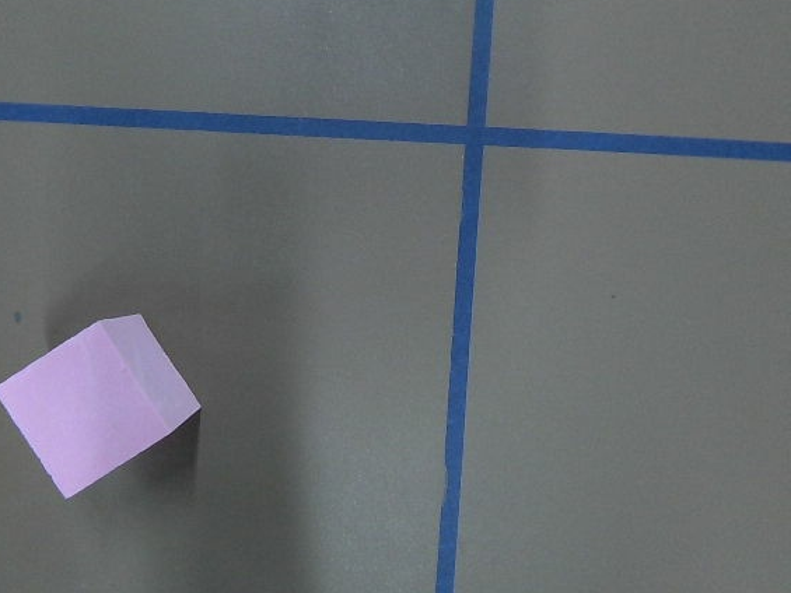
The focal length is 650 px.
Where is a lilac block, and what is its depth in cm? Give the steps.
Position in the image: (105, 395)
Endpoints: (31, 444), (165, 355)
Size in pixels = sqrt((165 - 31)^2 + (444 - 355)^2) = 161 px
True size ≈ 7.9 cm
Depth = focal length * true size / size in pixels = 650 * 7.9 / 161 = 31.9 cm
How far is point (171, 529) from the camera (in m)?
0.367
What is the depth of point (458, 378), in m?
0.361
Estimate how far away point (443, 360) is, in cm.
36.1
